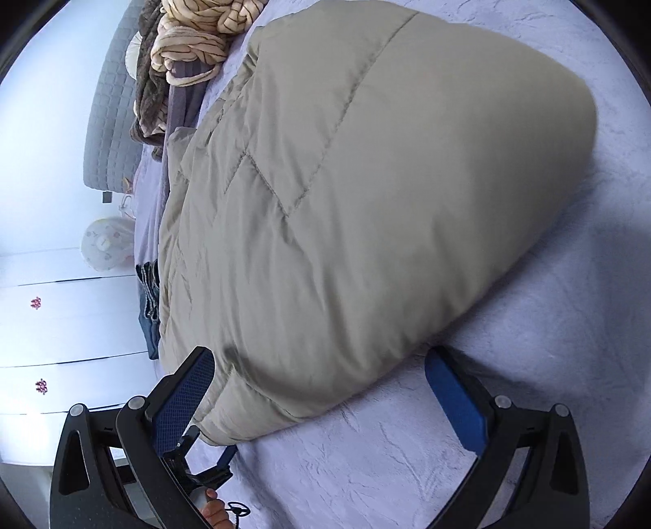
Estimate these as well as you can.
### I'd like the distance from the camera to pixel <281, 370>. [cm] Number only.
9.3

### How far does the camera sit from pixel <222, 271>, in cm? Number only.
11.8

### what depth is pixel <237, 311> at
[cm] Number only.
10.7

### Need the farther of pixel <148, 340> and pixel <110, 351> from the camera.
pixel <110, 351>

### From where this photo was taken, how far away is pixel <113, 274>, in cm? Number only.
171.3

